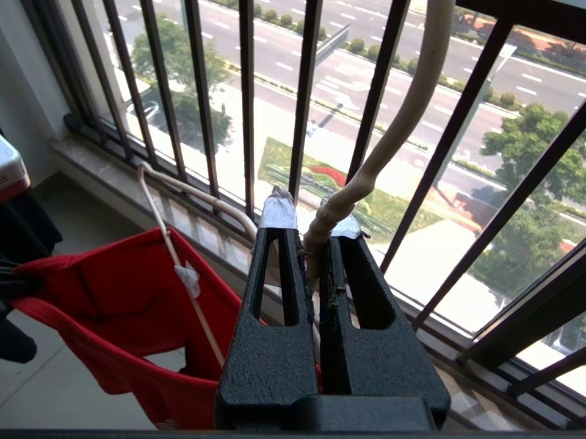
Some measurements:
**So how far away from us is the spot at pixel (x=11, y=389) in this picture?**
Around 1.182 m.

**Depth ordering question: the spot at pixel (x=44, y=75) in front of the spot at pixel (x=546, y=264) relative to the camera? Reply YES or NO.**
NO

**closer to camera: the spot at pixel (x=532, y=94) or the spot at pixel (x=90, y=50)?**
Should be the spot at pixel (x=532, y=94).

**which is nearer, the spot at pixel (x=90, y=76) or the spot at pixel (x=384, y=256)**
The spot at pixel (x=384, y=256) is nearer the lens.

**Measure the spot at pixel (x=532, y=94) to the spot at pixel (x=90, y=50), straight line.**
Somewhere around 1.090 m.

